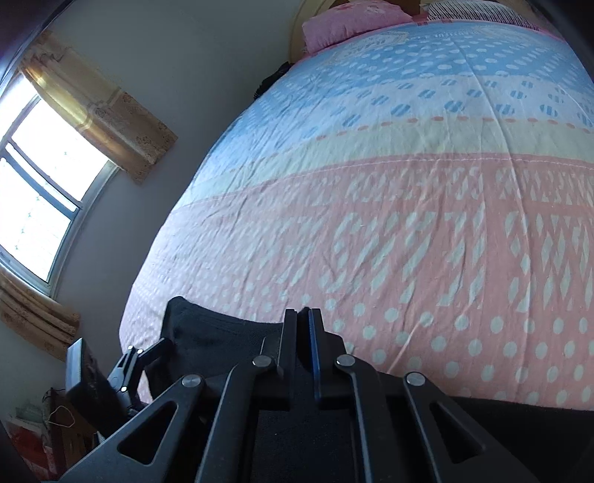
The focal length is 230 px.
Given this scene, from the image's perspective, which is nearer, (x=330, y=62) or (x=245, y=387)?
(x=245, y=387)

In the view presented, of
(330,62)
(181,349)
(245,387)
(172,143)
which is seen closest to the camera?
(245,387)

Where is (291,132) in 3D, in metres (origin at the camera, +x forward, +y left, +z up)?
(0.373, 0.015, 0.224)

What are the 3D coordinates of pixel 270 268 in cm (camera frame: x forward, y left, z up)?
(23.2, 3.0, -1.2)

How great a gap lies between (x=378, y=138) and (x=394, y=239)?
0.464 ft

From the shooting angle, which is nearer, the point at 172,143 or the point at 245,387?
the point at 245,387

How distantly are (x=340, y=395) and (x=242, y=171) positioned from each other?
41.5cm

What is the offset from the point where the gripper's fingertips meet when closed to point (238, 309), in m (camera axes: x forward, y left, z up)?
(0.100, 0.065, -0.019)

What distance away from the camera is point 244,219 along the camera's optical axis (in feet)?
1.01

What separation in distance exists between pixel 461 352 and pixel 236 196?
36.4cm

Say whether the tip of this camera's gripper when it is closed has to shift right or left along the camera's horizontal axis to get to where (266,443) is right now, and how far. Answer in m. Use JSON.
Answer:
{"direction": "left", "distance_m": 0.026}

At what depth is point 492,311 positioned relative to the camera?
0.10 m

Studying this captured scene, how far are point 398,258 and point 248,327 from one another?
0.14 metres

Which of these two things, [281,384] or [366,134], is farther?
[366,134]

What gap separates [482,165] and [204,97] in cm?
172.6

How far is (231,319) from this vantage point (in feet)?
0.71

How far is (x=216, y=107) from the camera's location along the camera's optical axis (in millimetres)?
1317

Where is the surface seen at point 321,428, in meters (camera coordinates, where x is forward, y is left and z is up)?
(0.114, -0.014, -0.109)

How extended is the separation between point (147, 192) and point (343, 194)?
4.274ft

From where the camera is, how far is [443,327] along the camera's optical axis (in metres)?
0.12

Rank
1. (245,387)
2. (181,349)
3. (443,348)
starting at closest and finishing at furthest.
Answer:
1. (245,387)
2. (443,348)
3. (181,349)

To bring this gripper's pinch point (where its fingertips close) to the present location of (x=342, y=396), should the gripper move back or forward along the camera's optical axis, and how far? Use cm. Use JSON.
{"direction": "back", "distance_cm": 6.8}

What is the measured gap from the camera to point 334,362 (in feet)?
0.25

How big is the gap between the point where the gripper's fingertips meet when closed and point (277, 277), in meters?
0.10

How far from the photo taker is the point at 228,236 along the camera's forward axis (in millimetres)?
311

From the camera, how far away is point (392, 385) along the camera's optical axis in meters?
0.06

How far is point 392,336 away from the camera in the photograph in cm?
13.5
